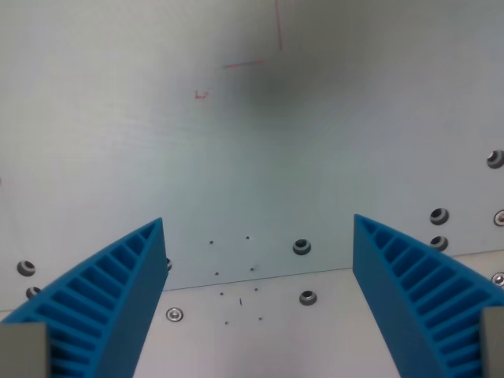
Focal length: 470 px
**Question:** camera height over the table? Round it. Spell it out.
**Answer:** forty-two centimetres

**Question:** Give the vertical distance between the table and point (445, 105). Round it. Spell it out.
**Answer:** zero centimetres

